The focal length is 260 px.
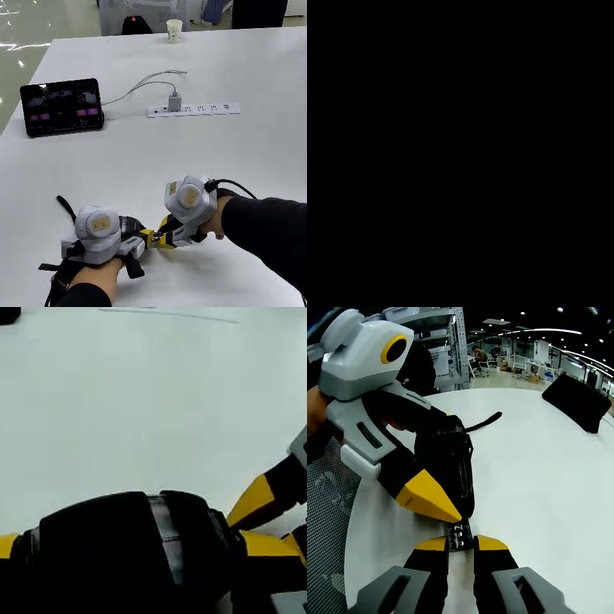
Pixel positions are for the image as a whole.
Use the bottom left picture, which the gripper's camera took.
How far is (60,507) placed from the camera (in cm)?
16.6

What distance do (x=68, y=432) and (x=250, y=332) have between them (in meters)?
0.448

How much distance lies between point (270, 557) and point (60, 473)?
150mm

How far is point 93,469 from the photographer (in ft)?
0.629

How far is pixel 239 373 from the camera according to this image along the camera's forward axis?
13.13 inches

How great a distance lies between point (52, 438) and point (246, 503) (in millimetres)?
154

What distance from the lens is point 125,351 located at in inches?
12.34

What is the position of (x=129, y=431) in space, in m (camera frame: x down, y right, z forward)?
(-0.025, -0.021, 0.224)

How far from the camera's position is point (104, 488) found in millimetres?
184

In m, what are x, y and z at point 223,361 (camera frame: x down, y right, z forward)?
(-0.137, 0.102, 0.345)

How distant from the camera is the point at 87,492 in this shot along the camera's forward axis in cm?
17.9

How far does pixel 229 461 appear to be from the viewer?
0.737 ft

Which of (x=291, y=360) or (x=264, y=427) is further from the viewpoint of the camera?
(x=291, y=360)

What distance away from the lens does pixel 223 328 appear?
44.6cm

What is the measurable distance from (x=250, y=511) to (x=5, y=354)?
1.007ft

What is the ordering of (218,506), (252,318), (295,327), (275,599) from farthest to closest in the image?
(295,327), (252,318), (218,506), (275,599)

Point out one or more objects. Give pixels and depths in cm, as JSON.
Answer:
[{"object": "white worktop", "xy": [94, 399], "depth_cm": 24.2}, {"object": "tape measure", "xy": [129, 576], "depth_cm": 7.6}]

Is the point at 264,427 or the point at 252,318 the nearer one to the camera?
the point at 264,427
